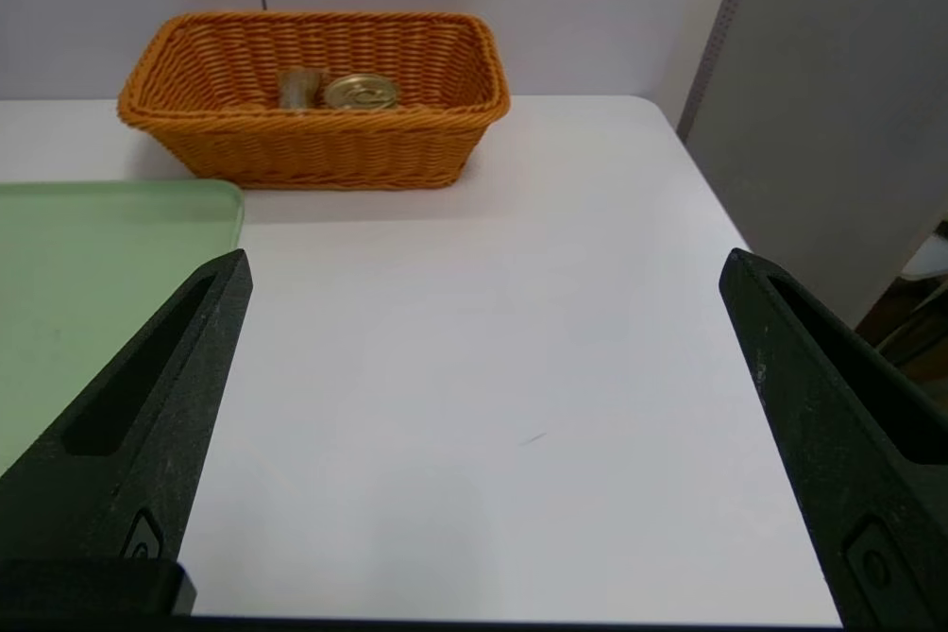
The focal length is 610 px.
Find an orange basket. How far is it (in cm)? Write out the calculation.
Location: (313, 140)
Edges: (119, 95), (510, 101)
Size in the image = sqrt((510 - 119)^2 + (101 - 95)^2) = 391 px
True size ≈ 29.0 cm
Distance from the camera = focal length * true size / size in the image = 610 * 29.0 / 391 = 45.2 cm
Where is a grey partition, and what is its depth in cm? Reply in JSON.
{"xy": [841, 93], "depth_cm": 76.5}
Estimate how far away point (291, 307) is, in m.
0.42
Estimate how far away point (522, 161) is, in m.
0.56
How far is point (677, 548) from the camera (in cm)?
31.6
